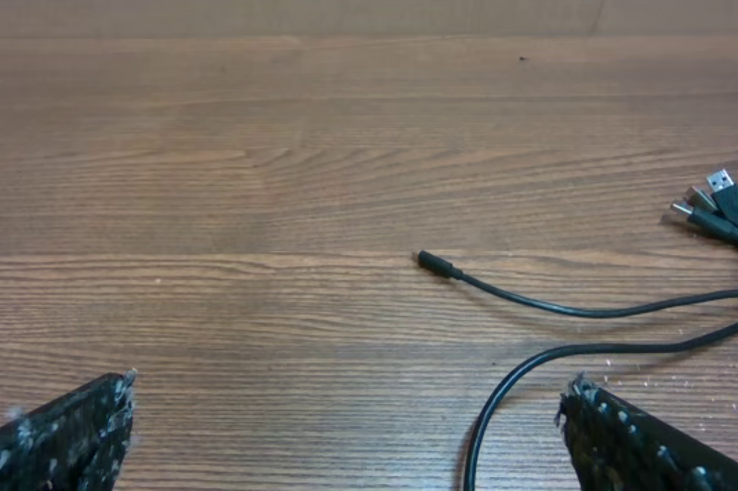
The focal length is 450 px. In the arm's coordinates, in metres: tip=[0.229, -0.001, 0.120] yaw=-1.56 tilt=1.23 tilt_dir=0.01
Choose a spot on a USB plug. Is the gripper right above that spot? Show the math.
USB plug: pixel (729, 195)
Where the gripper would land: below the picture
Offset right in the picture ≈ 0.257 m
Offset up in the picture ≈ 0.194 m
Picture right, in the arm's axes = (cos(yaw), sin(yaw)) = (cos(-1.56), sin(-1.56)) = (0.011, -1.000)
Picture up, in the arm's axes = (-sin(yaw), cos(yaw)) = (1.000, 0.011)
Move = offset right × picture right + offset up × picture up = 0.257 × (0.011, -1.000) + 0.194 × (1.000, 0.011) = (0.197, -0.255) m
Target = tip + move = (0.229, -0.001) + (0.197, -0.255) = (0.426, -0.256) m
Distance to move = √(0.197² + (-0.255)²) = 0.322 m
Lined up (within 0.02 m)? 0.322 ≥ 0.02, so no
